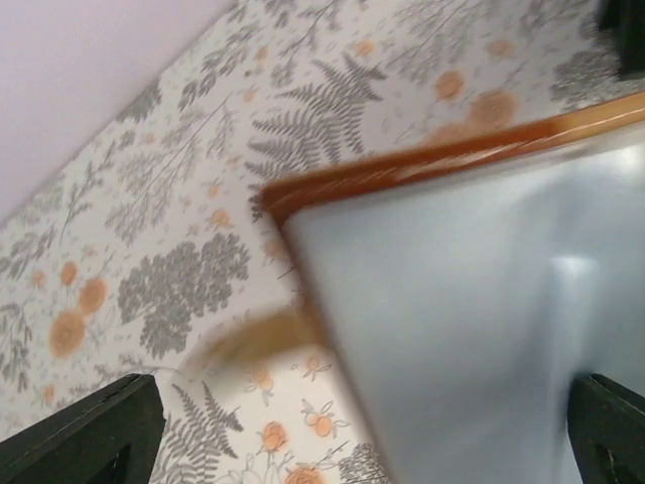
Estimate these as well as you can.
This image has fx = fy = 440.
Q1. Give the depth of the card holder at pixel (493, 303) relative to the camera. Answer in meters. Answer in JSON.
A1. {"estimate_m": 0.091}

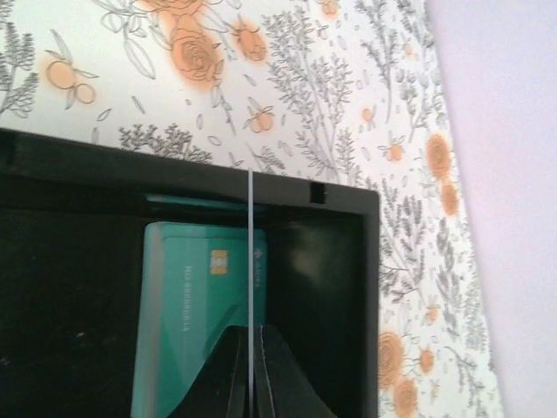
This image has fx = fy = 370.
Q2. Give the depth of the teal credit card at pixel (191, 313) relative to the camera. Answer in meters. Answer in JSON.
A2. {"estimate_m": 0.154}

